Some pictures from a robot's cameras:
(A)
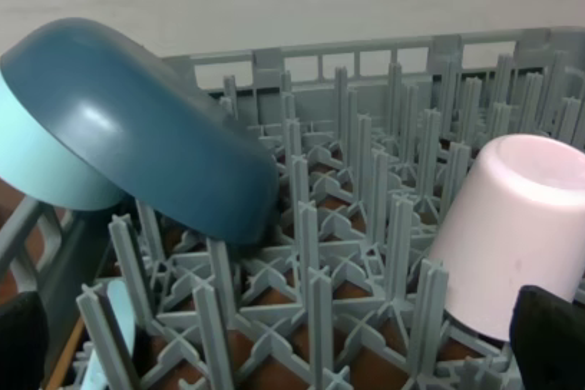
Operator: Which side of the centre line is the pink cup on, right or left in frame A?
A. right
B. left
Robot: A
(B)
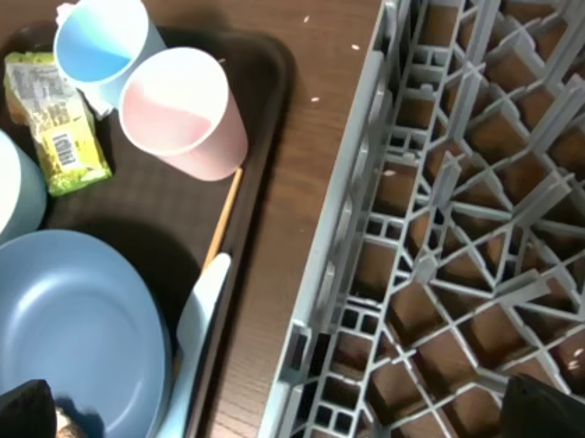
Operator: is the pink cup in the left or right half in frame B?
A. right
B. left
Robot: B
